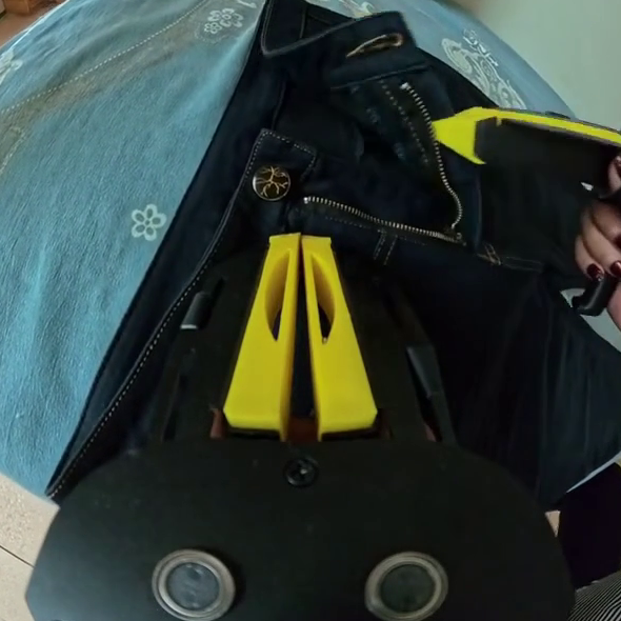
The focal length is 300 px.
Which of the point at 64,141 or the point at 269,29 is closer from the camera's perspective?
the point at 64,141

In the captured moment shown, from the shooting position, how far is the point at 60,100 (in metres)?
0.17

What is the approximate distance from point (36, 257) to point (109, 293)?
74 millimetres

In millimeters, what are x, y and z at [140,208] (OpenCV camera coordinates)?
(-139, -77, 206)

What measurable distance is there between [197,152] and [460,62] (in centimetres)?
63.3

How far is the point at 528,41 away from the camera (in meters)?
0.56

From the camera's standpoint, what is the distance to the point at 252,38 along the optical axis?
0.840 feet

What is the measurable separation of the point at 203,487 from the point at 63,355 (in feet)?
0.66

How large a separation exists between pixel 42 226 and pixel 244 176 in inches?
7.05

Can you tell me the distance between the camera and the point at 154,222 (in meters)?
0.21

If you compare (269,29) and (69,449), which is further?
(269,29)

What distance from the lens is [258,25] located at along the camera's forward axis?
255mm

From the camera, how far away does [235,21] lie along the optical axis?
0.26 m

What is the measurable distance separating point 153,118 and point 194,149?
5.7 centimetres

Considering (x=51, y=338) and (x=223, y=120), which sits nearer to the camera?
(x=51, y=338)

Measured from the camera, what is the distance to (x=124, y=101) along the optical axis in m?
0.20

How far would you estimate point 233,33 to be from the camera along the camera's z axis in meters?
0.25

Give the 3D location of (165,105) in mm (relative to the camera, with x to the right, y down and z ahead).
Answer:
(-143, -192, 218)

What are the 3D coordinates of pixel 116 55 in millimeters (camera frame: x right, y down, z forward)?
(-218, -268, 197)

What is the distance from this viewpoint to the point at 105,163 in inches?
7.71

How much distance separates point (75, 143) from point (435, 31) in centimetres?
75.5
